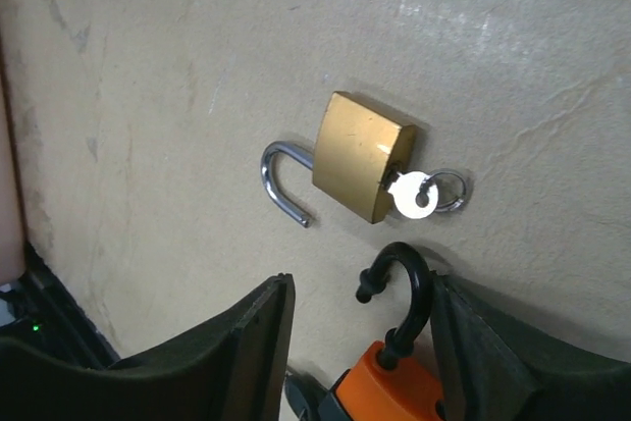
How far are the gripper fingertips from the black shackle? 1.4 cm
How far are the gripper fingertips from the brass padlock at column 362, row 151? 4.0 cm
